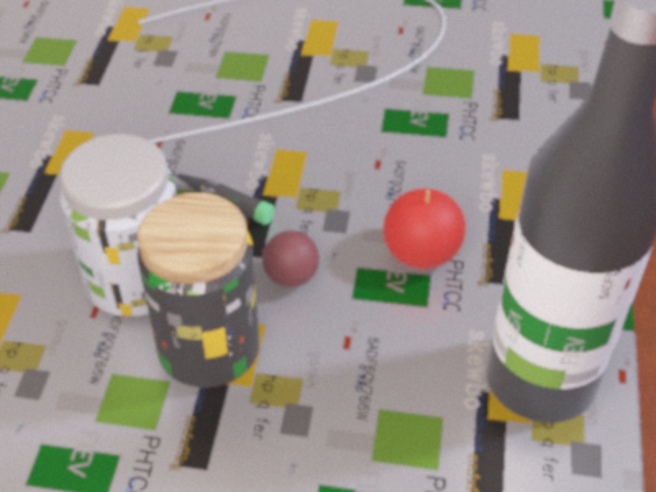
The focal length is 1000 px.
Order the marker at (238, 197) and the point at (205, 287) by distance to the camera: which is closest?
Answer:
The point at (205, 287).
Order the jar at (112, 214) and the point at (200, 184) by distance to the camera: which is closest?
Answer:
The jar at (112, 214).
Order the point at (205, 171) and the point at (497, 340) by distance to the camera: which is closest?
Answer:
The point at (497, 340).
